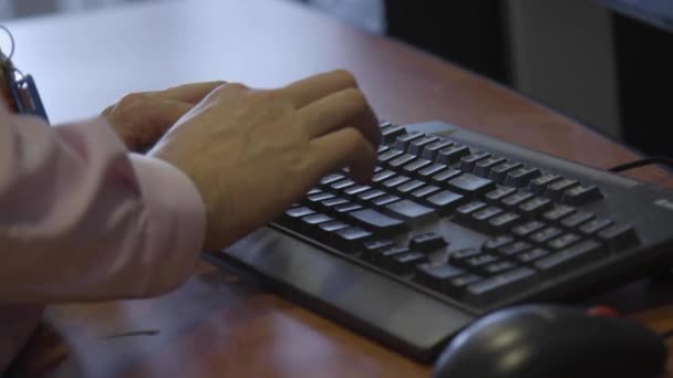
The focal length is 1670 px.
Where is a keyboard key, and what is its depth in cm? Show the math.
Location: (570, 255)
Edges: (536, 266), (601, 245)
Size in pixels = √((601 - 536)² + (266 - 245)²) = 68 px
Actual size ≈ 4.0 cm
Distance = focal length · actual size / size in pixels = 1670 · 4.0 / 68 = 98.2 cm
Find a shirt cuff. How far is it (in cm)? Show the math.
Location: (172, 212)
Edges: (154, 158), (190, 273)
Size in pixels = √((190 - 154)² + (273 - 158)²) = 121 px
Actual size ≈ 7.1 cm
Distance = focal length · actual size / size in pixels = 1670 · 7.1 / 121 = 98.0 cm
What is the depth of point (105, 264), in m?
0.97
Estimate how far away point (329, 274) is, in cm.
102.6
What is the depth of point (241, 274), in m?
1.09
